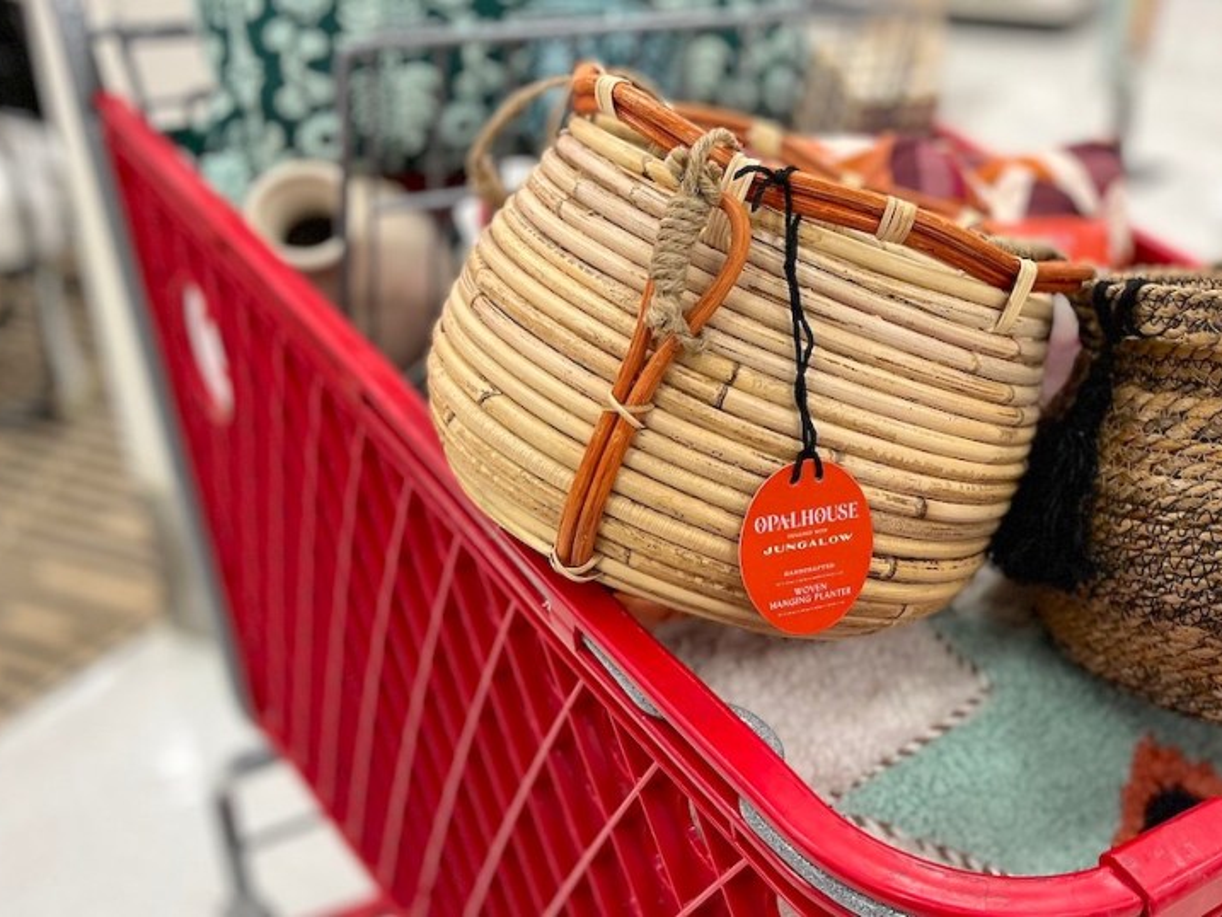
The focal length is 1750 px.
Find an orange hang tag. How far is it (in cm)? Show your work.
Pixel: (805, 547)
Endpoints: (791, 633), (822, 464)
Size in the image = √((822 − 791)² + (633 − 464)²) = 172 px
True size ≈ 7.4 cm
Distance from the camera = focal length × true size ÷ size in the image = 1750 × 7.4 ÷ 172 = 75.3 cm
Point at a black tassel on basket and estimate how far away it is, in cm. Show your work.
Pixel: (1066, 461)
Endpoints: (1031, 582), (1122, 282)
Size in the image = √((1122 − 1031)² + (582 − 282)²) = 313 px
True size ≈ 15.4 cm
Distance from the camera = focal length × true size ÷ size in the image = 1750 × 15.4 ÷ 313 = 86.1 cm
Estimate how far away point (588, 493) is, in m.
0.74
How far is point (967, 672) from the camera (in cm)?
93.3
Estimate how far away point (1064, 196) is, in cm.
112.7
